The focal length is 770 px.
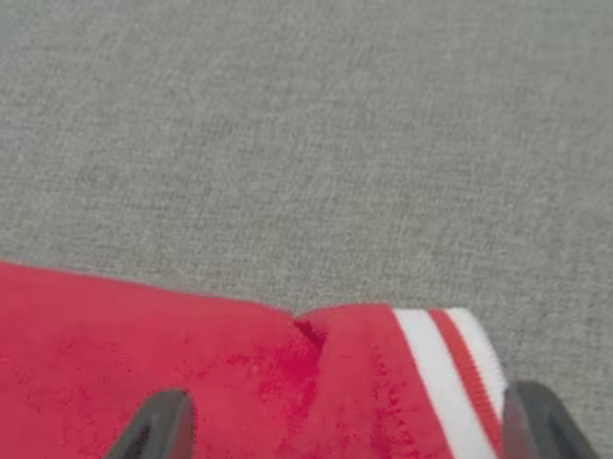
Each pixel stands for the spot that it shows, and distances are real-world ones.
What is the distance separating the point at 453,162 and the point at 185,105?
79mm

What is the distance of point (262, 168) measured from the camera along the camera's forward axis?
201 mm

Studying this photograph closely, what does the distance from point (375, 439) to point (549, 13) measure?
5.16 inches

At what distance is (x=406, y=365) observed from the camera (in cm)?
13.7

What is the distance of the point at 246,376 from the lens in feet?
0.489

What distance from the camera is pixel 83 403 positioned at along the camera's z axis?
0.156m

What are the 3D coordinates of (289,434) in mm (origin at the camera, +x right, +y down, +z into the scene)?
(-3, 37, 139)

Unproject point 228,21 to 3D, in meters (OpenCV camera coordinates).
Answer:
(-0.023, -0.062, 0.235)

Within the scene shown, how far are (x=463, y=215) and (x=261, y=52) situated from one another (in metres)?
0.082

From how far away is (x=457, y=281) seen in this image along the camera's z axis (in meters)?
0.170

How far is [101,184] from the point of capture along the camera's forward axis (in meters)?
0.212

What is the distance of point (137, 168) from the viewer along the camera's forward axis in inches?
8.34

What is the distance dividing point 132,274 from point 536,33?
0.121 meters

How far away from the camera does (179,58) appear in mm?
231

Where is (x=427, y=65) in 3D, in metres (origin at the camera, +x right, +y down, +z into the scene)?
(0.032, -0.043, 0.206)

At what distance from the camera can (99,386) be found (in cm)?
15.7
